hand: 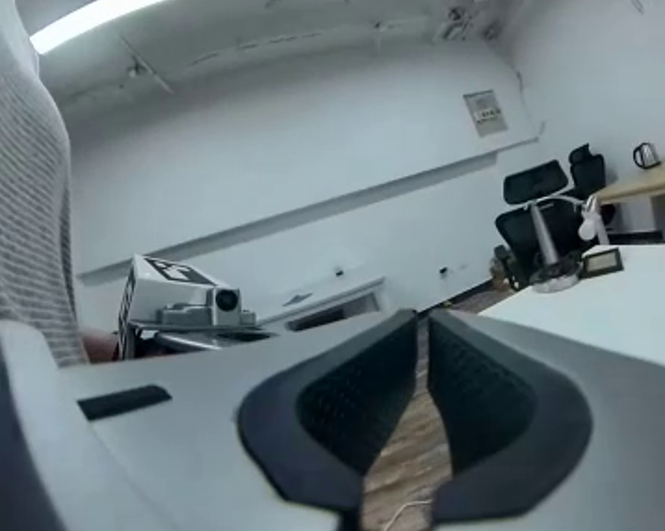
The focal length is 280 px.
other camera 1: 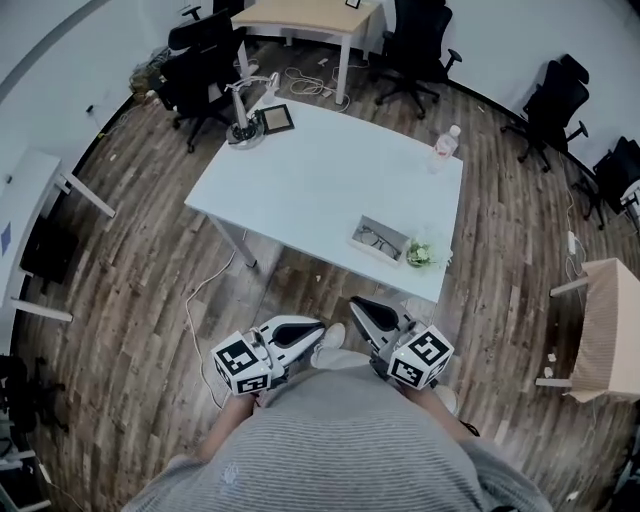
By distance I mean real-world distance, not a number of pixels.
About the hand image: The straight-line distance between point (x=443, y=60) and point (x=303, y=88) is 5.6 feet.
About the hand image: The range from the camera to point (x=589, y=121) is 5.9 feet.
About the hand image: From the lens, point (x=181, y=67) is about 7.5 feet away.
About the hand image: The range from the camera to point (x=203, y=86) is 8.5 feet.
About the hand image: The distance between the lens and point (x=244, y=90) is 8.5 feet.
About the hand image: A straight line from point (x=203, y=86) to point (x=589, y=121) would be 13.6 feet long.
